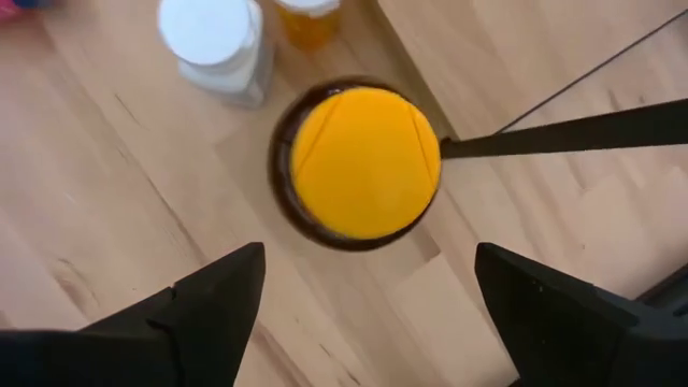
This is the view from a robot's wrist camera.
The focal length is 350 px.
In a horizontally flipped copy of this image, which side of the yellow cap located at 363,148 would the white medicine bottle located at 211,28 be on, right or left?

Right.

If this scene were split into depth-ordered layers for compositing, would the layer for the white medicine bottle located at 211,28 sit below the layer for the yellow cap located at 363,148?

Yes.

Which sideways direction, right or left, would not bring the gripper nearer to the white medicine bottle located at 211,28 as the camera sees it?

Right.

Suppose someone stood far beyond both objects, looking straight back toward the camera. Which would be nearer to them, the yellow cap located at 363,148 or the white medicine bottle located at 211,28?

The white medicine bottle.

